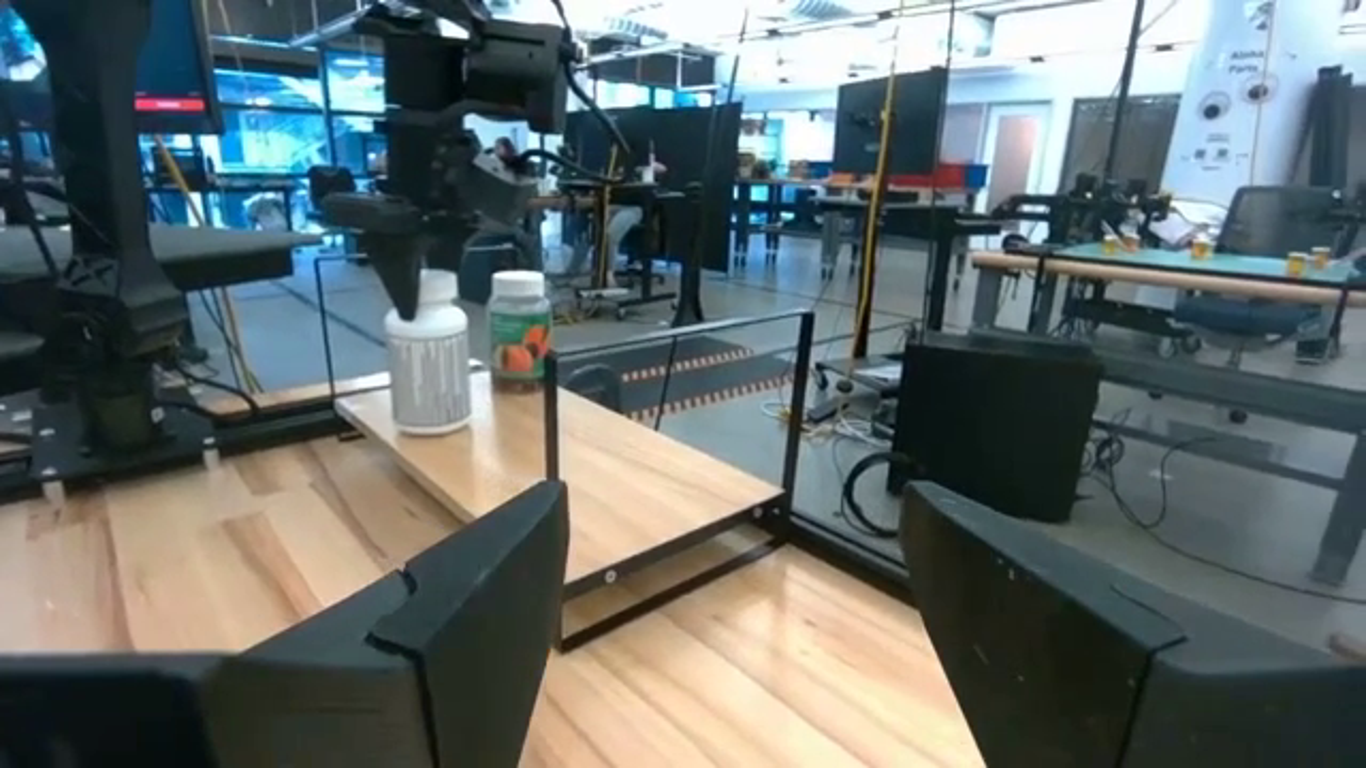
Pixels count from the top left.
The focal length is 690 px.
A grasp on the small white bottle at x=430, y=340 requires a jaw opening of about six centimetres.
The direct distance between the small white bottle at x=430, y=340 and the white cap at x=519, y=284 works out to fourteen centimetres.
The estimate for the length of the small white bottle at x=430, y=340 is thirteen centimetres.
